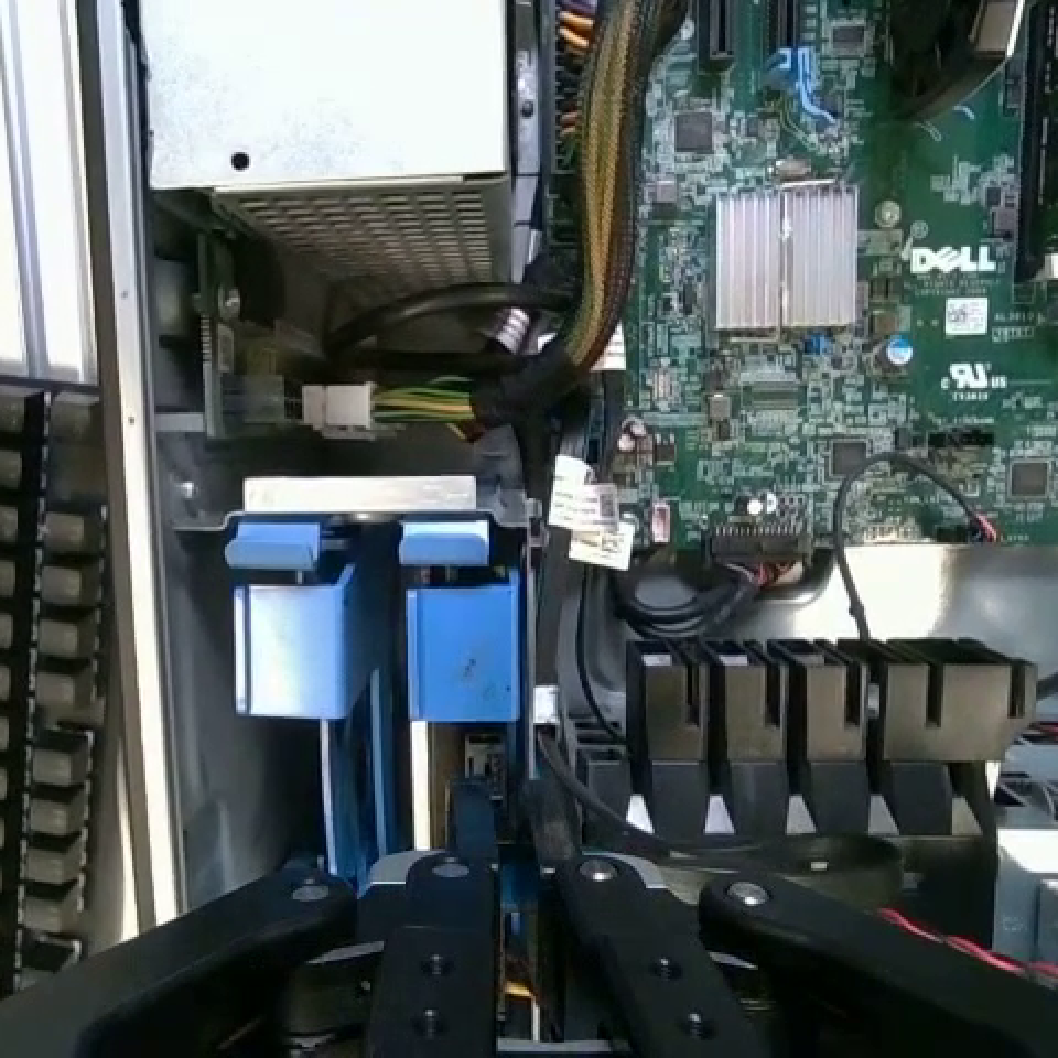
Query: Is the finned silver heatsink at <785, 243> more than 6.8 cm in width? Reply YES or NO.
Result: NO
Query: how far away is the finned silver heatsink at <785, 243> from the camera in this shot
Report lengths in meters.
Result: 0.28 m
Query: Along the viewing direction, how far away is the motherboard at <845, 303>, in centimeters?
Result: 27 cm
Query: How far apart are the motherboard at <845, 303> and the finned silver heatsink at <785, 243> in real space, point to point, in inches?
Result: 1 in
